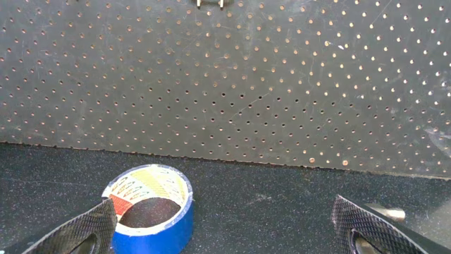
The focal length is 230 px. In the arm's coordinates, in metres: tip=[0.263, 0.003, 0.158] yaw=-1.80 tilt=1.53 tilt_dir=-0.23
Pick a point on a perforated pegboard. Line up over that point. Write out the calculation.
Perforated pegboard: pixel (289, 82)
Spot straight below the gripper: below the image
Offset right in the image ≈ 0.086 m
Offset up in the image ≈ 0.232 m
Image right, in the arm's axes = (cos(yaw), sin(yaw)) = (cos(-1.80), sin(-1.80)) = (-0.227, -0.974)
Image up, in the arm's axes = (-sin(yaw), cos(yaw)) = (0.974, -0.227)
Move = offset right × image right + offset up × image up = 0.086 × (-0.227, -0.974) + 0.232 × (0.974, -0.227) = (0.206, -0.136) m
Target = tip + move = (0.263, 0.003) + (0.206, -0.136) = (0.469, -0.133) m
Length of the move = √(0.206² + (-0.136)²) = 0.247 m
Lined up already (within 0.02 m)? 0.247 ≥ 0.02, so no
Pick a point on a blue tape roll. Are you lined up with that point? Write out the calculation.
Blue tape roll: pixel (163, 238)
Spot straight below the gripper: below the image
Offset right in the image ≈ -0.047 m
Offset up in the image ≈ 0.057 m
Image right, in the arm's axes = (cos(yaw), sin(yaw)) = (cos(-1.80), sin(-1.80)) = (-0.227, -0.974)
Image up, in the arm's axes = (-sin(yaw), cos(yaw)) = (0.974, -0.227)
Move = offset right × image right + offset up × image up = -0.047 × (-0.227, -0.974) + 0.057 × (0.974, -0.227) = (0.066, 0.033) m
Target = tip + move = (0.263, 0.003) + (0.066, 0.033) = (0.329, 0.036) m
Length of the move = √(0.066² + 0.033²) = 0.074 m
Lined up (within 0.02 m)? 0.074 ≥ 0.02, so no
